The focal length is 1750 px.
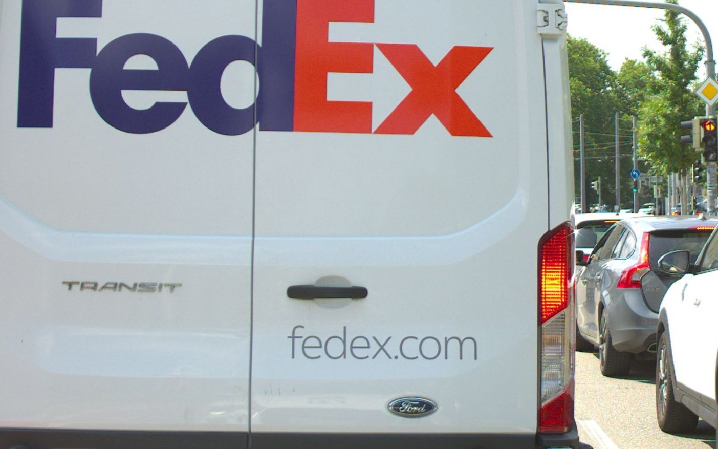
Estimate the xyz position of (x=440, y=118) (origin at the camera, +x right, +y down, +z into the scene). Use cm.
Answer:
(24, -32, 523)

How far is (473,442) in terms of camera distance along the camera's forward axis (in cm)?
515

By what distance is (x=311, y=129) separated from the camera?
204 inches

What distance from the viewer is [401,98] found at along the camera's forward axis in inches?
205

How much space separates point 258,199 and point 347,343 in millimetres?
498

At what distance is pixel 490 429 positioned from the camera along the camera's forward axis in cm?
515

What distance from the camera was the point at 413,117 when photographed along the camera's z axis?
521 centimetres

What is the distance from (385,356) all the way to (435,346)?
0.15m

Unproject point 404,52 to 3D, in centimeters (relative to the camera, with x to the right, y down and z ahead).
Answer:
(13, -51, 522)

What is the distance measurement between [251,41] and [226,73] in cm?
13

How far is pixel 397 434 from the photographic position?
5115 millimetres

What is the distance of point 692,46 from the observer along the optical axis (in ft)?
136

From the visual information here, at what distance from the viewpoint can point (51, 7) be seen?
5.29m

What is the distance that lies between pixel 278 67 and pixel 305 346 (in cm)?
83

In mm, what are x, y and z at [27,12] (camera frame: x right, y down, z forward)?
(-997, -636, 5305)

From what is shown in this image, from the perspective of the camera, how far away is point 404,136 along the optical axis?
5.19 metres

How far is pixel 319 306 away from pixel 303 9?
89 cm

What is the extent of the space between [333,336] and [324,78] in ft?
2.49
